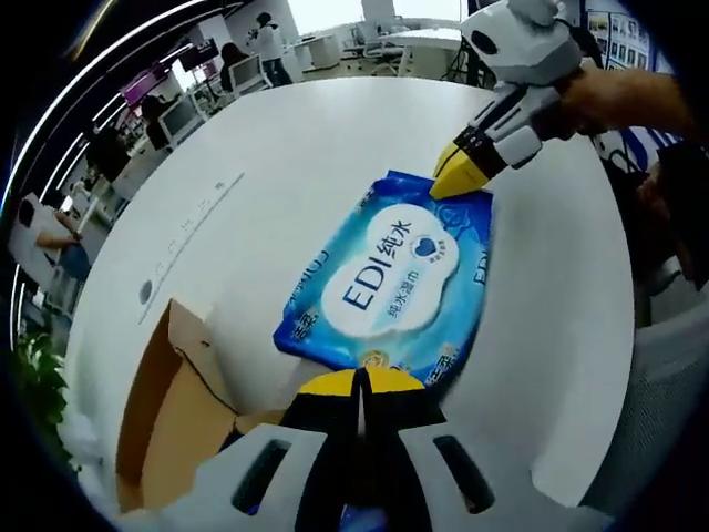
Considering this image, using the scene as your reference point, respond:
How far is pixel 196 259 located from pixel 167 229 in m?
0.151

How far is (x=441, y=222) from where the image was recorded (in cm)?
16.9

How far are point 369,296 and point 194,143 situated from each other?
0.755 m

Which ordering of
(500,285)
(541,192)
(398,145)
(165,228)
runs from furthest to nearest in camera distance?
(165,228) > (398,145) > (541,192) > (500,285)

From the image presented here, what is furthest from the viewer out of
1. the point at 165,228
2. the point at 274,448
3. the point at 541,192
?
the point at 165,228

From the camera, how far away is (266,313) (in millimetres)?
195

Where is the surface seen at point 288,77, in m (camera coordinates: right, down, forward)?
(-1.077, -2.710, 2.461)

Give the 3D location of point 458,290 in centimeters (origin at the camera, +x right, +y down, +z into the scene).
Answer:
(6.2, 1.7, 14.4)

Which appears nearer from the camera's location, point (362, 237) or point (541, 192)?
point (362, 237)

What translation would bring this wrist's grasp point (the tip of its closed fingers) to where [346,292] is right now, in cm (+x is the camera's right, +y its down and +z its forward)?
(-0.8, -3.2, 2.8)

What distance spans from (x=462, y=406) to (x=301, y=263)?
0.182 m

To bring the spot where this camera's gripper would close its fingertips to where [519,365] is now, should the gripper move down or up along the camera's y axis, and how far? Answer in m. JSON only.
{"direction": "down", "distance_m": 0.026}

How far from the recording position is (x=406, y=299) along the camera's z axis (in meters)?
0.143

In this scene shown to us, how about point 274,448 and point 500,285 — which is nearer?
point 274,448

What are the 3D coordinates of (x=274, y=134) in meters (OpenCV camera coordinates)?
(-0.168, -0.245, 0.372)

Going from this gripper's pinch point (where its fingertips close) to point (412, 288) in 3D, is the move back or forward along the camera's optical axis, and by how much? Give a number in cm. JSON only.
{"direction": "forward", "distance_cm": 2.2}

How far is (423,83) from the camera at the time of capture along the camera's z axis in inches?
15.88

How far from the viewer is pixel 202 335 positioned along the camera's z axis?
151mm

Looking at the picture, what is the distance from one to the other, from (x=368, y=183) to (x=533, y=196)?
193 millimetres

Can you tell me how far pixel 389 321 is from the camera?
13.8 centimetres

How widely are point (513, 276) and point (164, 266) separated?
43.7cm

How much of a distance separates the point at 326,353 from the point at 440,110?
0.399 metres

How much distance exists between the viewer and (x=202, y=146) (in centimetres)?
46.6

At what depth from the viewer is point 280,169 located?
302mm

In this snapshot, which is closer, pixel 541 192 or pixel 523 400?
pixel 523 400

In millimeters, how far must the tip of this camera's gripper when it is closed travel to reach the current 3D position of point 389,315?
31

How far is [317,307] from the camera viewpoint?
152 millimetres
